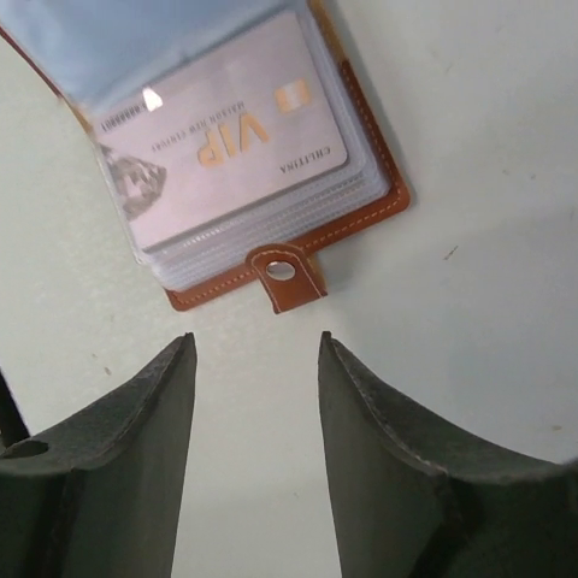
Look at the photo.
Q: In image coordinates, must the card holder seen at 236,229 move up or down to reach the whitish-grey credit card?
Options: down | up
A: up
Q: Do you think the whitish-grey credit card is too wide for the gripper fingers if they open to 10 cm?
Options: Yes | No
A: No
